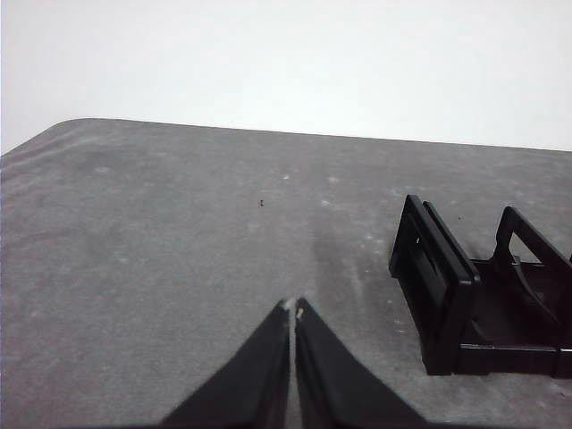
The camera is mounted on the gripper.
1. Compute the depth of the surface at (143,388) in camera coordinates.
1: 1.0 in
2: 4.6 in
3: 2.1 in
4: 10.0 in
4
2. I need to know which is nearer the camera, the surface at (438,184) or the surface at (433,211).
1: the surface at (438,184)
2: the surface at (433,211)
2
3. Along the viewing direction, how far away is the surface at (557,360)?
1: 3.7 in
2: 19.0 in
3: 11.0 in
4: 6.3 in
3
